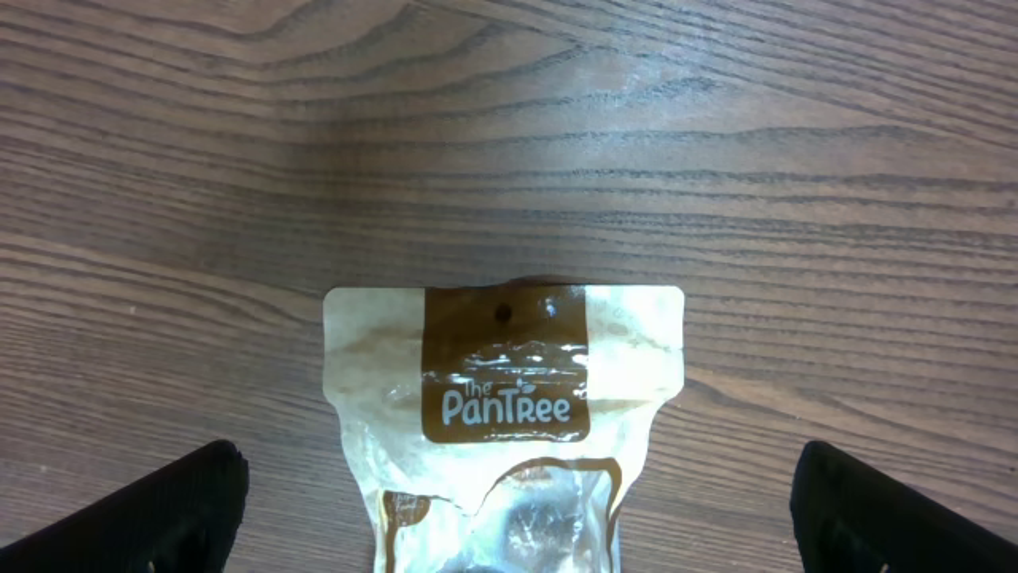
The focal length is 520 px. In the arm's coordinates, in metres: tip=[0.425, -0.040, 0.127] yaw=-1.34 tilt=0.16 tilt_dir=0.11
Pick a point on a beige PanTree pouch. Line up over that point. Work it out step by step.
Beige PanTree pouch: pixel (500, 384)
Spot straight below the gripper: (502, 276)
Error right in the image ≈ 0.000 m
Error up in the image ≈ -0.040 m
Image right, in the arm's axes = (cos(yaw), sin(yaw)) = (cos(-1.34), sin(-1.34)) = (0.229, -0.973)
Image up, in the arm's axes = (-sin(yaw), cos(yaw)) = (0.973, 0.229)
Move = error right × image right + error up × image up = 0.000 × (0.229, -0.973) + (-0.040) × (0.973, 0.229) = (-0.039, -0.009) m
Goal = tip + move = (0.425, -0.040) + (-0.039, -0.009) = (0.386, -0.049) m
Distance to move = √((-0.039)² + (-0.009)²) = 0.040 m
Lined up before moving (within 0.02 m)? 0.040 ≥ 0.02, so no
